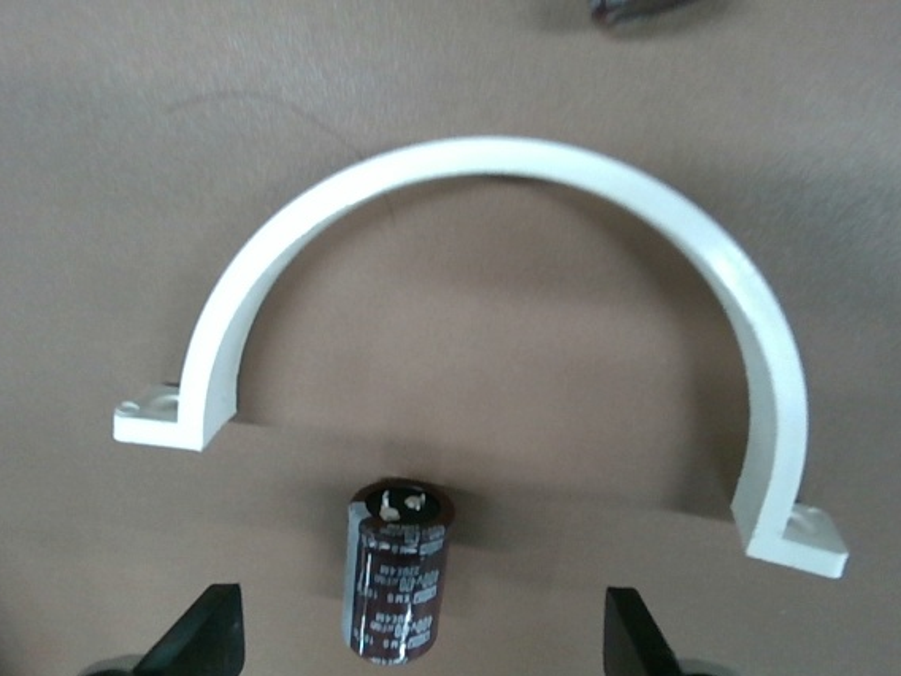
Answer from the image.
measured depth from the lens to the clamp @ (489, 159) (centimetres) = 13.4
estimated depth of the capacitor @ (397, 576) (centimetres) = 16.8
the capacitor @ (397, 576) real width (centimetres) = 2.7
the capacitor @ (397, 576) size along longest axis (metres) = 0.054
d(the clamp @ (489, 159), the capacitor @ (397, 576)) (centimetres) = 11.0
